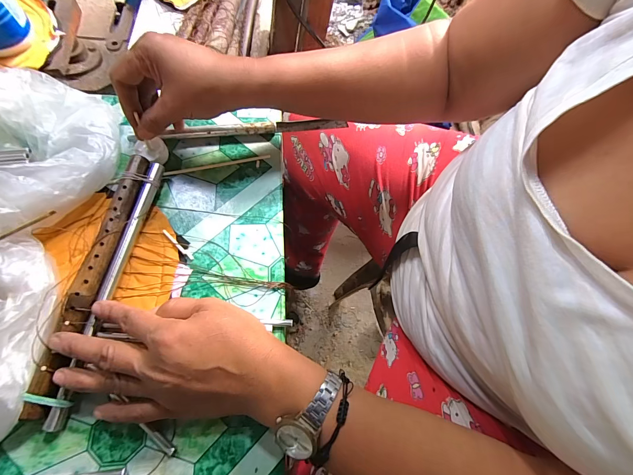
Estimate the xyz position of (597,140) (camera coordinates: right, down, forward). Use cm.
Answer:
(15.2, -5.3, 16.3)

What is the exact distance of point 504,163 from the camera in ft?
0.68

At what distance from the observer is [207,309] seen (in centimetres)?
23.4

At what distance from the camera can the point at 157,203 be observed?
0.31 m

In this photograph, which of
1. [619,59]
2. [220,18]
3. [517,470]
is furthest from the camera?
[220,18]

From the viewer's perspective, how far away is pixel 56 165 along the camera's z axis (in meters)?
0.26

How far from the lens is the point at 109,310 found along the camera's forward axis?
242 millimetres

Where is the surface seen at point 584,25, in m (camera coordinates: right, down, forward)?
(0.161, -0.127, 0.181)

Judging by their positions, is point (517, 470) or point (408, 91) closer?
point (517, 470)

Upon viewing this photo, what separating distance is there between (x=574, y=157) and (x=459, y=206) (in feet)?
0.27

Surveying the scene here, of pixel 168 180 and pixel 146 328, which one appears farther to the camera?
pixel 168 180

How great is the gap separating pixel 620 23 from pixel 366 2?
122.6 centimetres

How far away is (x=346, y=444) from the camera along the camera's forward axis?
0.20 metres

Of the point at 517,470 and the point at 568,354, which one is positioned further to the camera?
the point at 517,470

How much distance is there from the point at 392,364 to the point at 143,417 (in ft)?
0.93

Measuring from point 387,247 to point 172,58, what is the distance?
0.35 metres

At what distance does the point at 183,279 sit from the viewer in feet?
0.91

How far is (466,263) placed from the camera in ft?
0.83

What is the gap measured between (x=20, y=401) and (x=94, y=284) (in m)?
0.09

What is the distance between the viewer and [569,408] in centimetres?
16.6

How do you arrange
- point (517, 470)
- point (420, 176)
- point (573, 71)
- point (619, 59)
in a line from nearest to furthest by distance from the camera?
1. point (619, 59)
2. point (573, 71)
3. point (517, 470)
4. point (420, 176)

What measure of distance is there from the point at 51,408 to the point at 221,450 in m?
0.13

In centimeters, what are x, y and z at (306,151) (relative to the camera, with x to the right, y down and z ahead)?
(-1.5, -13.1, 46.1)
